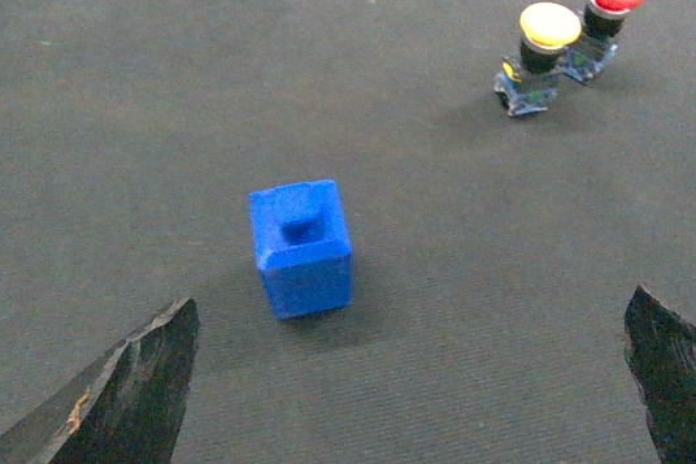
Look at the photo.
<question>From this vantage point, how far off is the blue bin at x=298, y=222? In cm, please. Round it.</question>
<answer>about 24 cm</answer>
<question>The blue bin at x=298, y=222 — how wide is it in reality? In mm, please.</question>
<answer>about 44 mm</answer>
